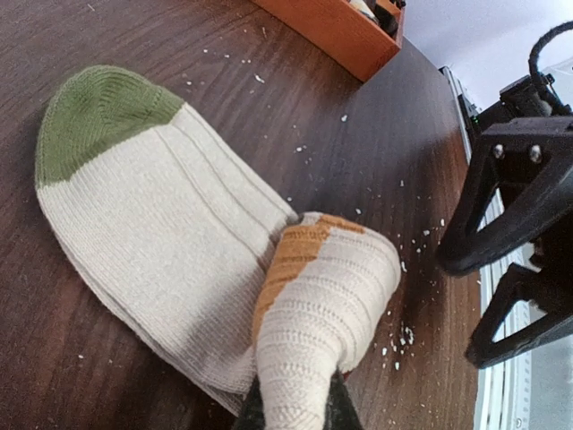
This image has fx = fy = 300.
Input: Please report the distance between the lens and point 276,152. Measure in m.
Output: Somewhere near 0.16 m.
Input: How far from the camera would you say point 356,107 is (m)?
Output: Around 0.22 m.
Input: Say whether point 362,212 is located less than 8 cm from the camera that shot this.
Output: no
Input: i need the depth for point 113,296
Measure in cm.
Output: Its depth is about 8 cm.
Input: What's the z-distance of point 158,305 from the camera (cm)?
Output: 9 cm or so.
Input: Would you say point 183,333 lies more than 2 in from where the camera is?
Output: yes
